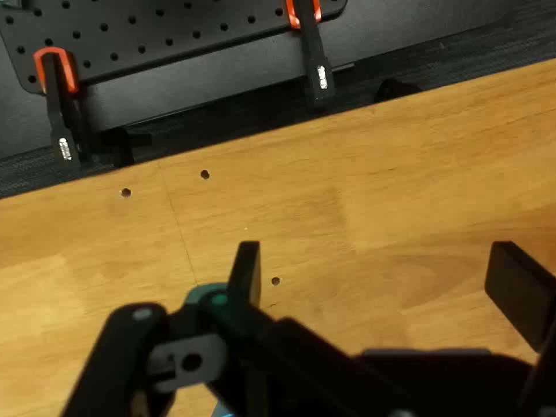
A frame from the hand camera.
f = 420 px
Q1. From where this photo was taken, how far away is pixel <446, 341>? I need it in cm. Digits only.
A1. 46.1

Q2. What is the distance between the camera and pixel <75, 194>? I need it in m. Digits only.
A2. 0.436

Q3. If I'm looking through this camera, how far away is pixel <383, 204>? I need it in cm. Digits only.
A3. 43.2

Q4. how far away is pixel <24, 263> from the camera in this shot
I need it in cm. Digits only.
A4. 45.2

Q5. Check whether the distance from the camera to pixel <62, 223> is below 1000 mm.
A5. Yep

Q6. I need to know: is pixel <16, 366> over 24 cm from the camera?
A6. Yep

